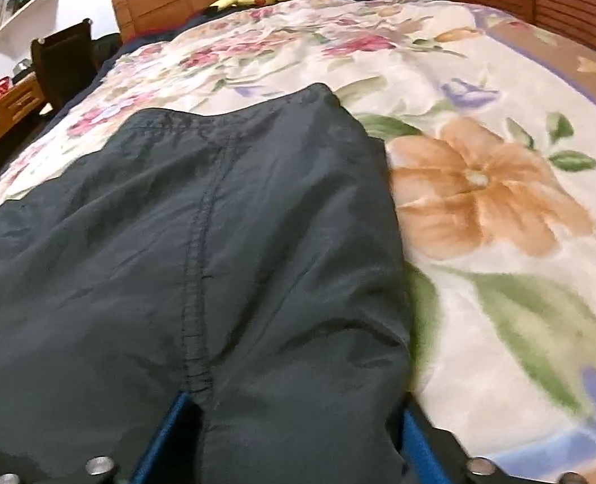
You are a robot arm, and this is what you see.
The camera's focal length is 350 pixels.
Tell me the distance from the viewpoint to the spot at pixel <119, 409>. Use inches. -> 4.0 in
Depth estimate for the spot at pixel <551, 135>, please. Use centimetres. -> 22.6 cm
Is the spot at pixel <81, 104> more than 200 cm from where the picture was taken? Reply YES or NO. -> NO
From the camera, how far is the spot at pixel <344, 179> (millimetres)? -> 160 mm
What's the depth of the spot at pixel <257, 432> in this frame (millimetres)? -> 89 mm
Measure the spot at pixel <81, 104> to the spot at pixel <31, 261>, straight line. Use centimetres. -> 100.5 cm
